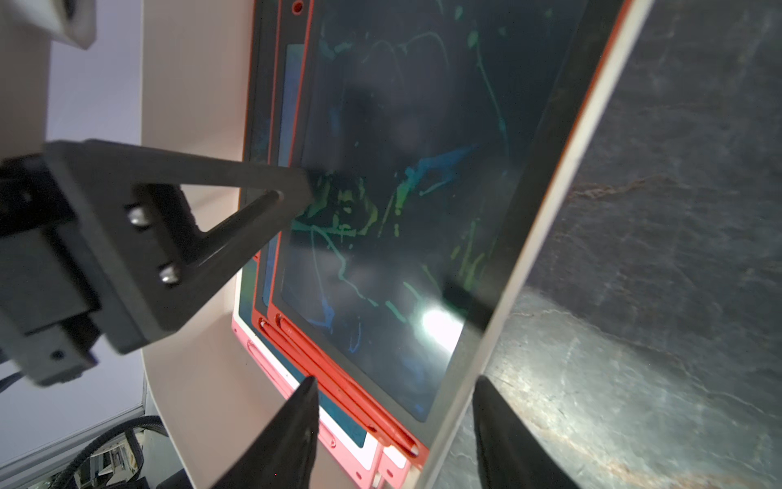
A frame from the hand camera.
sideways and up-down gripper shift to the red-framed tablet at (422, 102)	1.1cm right, 8.4cm up
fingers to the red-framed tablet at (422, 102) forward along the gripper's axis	6.5cm
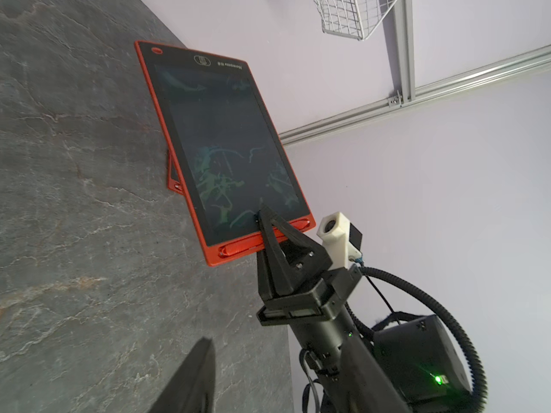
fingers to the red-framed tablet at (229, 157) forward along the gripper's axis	21.0cm
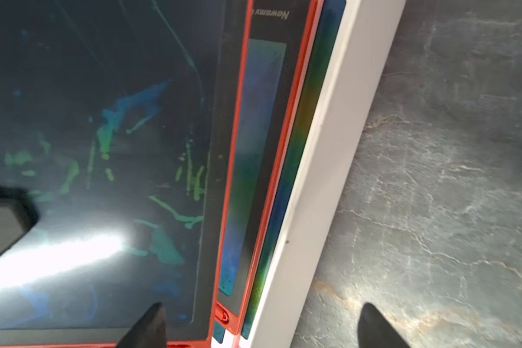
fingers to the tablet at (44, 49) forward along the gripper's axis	4.9cm
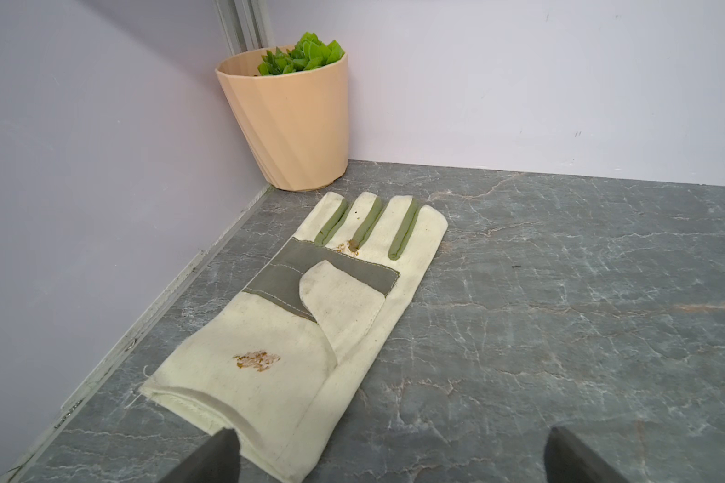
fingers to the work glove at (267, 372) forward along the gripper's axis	9.4cm
